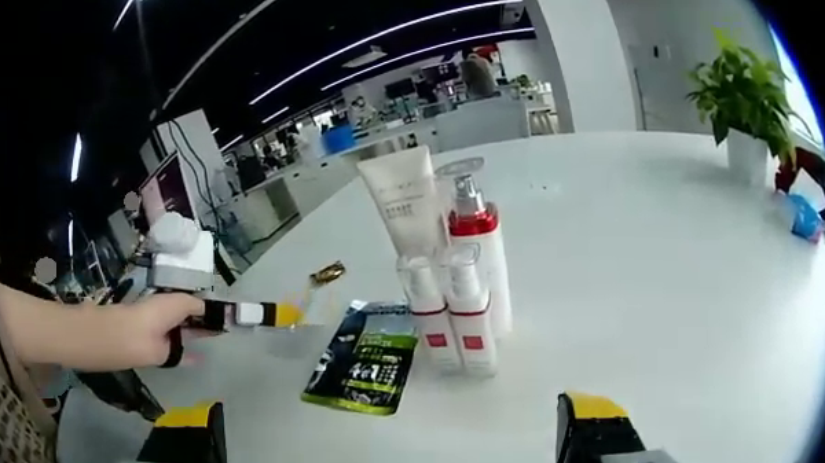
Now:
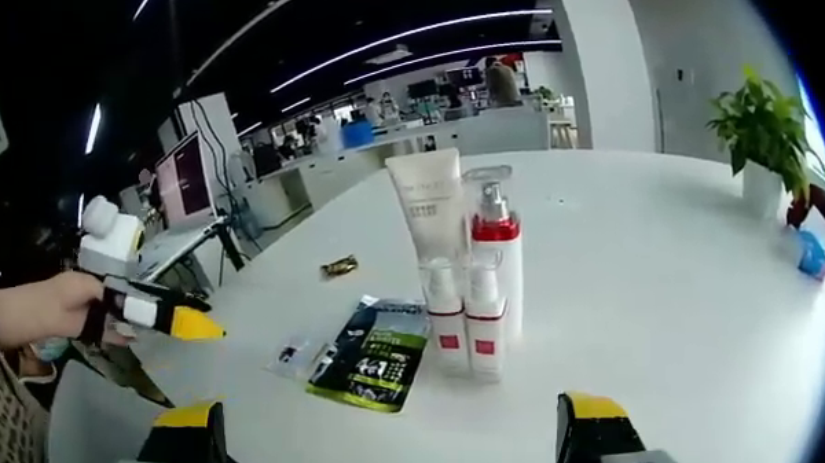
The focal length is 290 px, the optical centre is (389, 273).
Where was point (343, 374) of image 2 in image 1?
[336, 380]
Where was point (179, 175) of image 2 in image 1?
[163, 196]
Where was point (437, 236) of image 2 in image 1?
[415, 236]
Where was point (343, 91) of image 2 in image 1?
[321, 97]
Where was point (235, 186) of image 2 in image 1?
[222, 201]
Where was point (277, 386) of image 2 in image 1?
[273, 397]
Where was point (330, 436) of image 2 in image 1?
[329, 443]
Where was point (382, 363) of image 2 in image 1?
[375, 366]
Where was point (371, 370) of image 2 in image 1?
[364, 374]
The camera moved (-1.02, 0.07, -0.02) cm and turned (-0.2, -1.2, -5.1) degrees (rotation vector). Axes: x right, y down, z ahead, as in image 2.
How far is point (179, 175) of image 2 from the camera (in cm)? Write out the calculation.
In image 1: (163, 196)
Lens distortion: too large to triangulate
Depth ≈ 60.9 cm
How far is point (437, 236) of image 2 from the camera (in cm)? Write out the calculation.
In image 1: (415, 236)
Lens distortion: small
Corrected for the turn = (415, 236) rotated by (0.2, 1.2, 5.1) degrees = (424, 238)
Shift in x = 424 - 437 = -13 px
Pixels from centre = 424 - 389 = 35 px
Depth = (focal length × move right - pixels from centre × move ahead) / shift = (290 × (-1.02) - 35 × (-0.02)) / (-13) = (-295.8 - (-0.7)) / (-13) = -295.1 / (-13) = 22.7 cm
